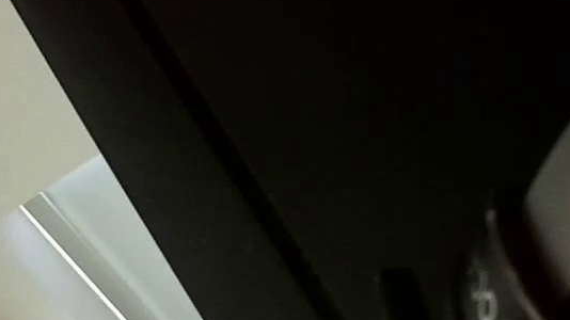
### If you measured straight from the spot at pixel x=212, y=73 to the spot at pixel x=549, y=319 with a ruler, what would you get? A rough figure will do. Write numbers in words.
eighteen centimetres

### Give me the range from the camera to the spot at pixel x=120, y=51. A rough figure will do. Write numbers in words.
thirty centimetres

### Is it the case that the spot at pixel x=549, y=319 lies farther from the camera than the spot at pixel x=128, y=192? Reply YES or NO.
NO

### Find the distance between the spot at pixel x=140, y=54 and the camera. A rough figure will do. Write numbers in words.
thirty centimetres

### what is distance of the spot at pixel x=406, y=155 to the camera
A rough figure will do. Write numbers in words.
twenty-five centimetres

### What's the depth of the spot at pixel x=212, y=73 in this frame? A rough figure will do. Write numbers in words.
twenty-eight centimetres

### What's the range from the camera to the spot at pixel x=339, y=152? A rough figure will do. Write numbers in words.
twenty-six centimetres

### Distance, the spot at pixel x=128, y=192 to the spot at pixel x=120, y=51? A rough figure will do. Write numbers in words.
five centimetres

